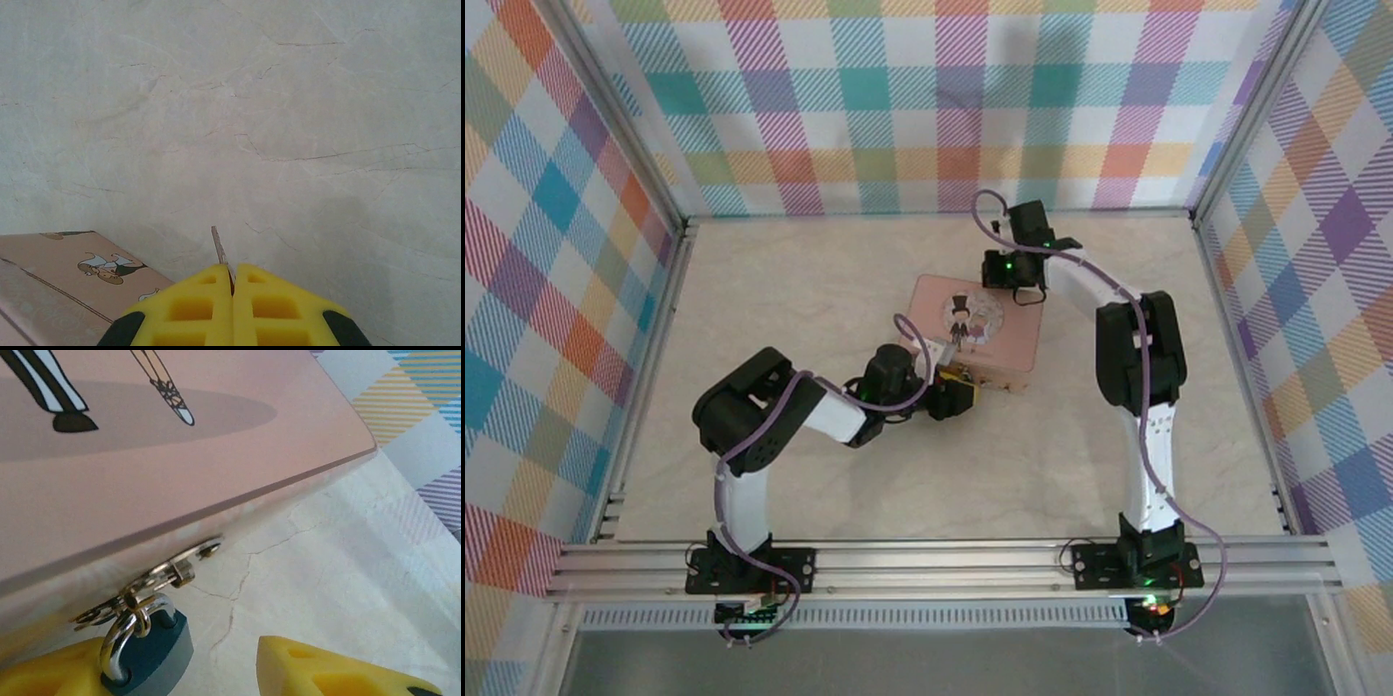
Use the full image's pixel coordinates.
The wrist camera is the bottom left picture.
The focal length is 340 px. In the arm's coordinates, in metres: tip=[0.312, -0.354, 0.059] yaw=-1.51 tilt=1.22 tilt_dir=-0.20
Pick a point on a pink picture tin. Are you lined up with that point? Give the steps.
Pink picture tin: at (128, 488)
Spot straight below the gripper: (186, 654)
Error right in the picture ≈ -0.040 m
Error up in the picture ≈ 0.006 m
Picture right, in the arm's axes = (cos(yaw), sin(yaw)) = (cos(-1.51), sin(-1.51)) = (0.061, -0.998)
Picture up, in the arm's axes = (-sin(yaw), cos(yaw)) = (0.998, 0.061)
Move = error right × picture right + error up × picture up = -0.040 × (0.061, -0.998) + 0.006 × (0.998, 0.061) = (0.004, 0.040) m
New position = tip + move = (0.312, -0.354) + (0.004, 0.040) = (0.316, -0.314) m
Length of the move = √(0.004² + 0.040²) = 0.040 m
Lined up (within 0.02 m)? 0.040 ≥ 0.02, so no
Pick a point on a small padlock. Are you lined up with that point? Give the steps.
Small padlock: at (155, 659)
Spot straight below the gripper: (186, 654)
Error right in the picture ≈ -0.013 m
Error up in the picture ≈ -0.005 m
Picture right, in the arm's axes = (cos(yaw), sin(yaw)) = (cos(-1.51), sin(-1.51)) = (0.061, -0.998)
Picture up, in the arm's axes = (-sin(yaw), cos(yaw)) = (0.998, 0.061)
Move = error right × picture right + error up × picture up = -0.013 × (0.061, -0.998) + (-0.005) × (0.998, 0.061) = (-0.006, 0.013) m
New position = tip + move = (0.312, -0.354) + (-0.006, 0.013) = (0.306, -0.341) m
Length of the move = √((-0.006)² + 0.013²) = 0.014 m
Lined up (within 0.02 m)? 0.014 < 0.02, so yes
